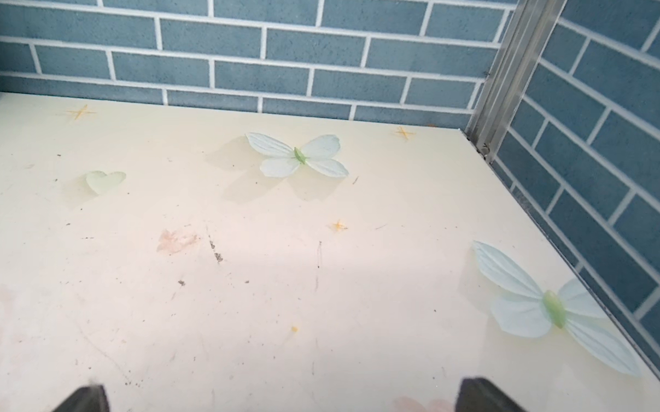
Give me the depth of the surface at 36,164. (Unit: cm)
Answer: 29.9 cm
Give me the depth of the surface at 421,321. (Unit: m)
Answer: 0.268 m
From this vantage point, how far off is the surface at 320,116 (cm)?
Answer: 48.3 cm
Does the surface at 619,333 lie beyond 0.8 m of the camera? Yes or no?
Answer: no
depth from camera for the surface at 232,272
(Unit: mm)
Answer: 260 mm
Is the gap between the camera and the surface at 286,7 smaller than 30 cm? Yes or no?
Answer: no
